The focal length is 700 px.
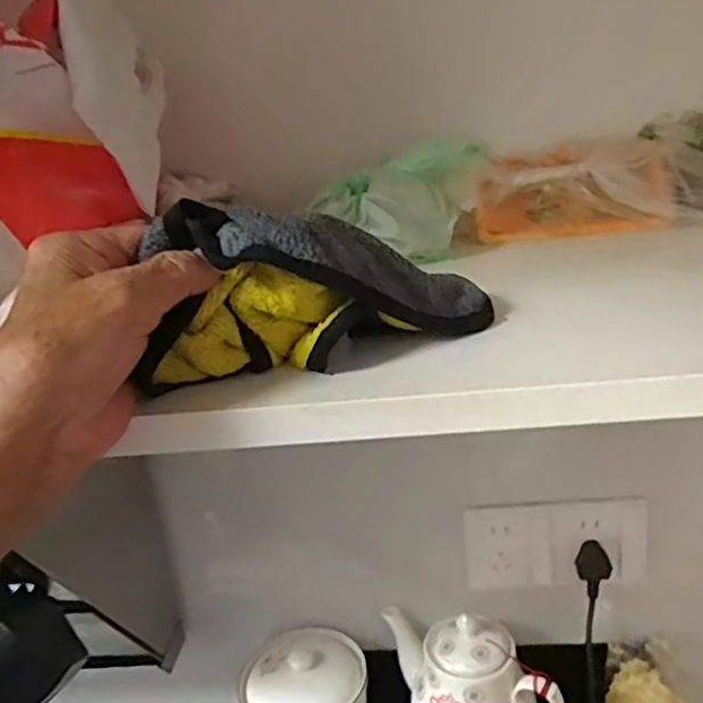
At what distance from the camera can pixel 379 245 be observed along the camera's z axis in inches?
13.15

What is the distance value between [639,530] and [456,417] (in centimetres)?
47.4

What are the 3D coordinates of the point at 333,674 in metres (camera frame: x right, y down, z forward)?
(-0.017, 0.303, 0.659)

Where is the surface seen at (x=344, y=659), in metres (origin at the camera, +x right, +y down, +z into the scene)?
(-0.007, 0.295, 0.674)

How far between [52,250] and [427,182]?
290 millimetres

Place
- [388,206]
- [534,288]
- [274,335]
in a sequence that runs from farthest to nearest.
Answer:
1. [388,206]
2. [534,288]
3. [274,335]

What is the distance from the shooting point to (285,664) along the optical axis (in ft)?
2.187

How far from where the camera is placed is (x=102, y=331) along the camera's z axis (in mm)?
250

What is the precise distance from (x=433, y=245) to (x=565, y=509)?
1.060 feet

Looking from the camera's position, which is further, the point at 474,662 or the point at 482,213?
the point at 474,662

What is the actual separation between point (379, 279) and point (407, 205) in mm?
175

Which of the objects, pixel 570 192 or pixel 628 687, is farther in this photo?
pixel 628 687

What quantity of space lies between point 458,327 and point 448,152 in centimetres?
21.0

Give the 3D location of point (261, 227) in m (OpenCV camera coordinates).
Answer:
(-0.037, -0.051, 0.288)

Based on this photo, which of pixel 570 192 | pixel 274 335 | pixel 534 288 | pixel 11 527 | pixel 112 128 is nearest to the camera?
pixel 11 527

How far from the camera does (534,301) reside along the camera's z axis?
0.407 m

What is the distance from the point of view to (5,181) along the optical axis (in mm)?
342

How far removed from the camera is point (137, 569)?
70.4 centimetres

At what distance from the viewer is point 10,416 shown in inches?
9.30

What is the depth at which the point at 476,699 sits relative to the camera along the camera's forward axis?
24.18 inches

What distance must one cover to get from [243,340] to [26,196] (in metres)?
0.140

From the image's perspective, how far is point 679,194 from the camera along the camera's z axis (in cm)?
51.7
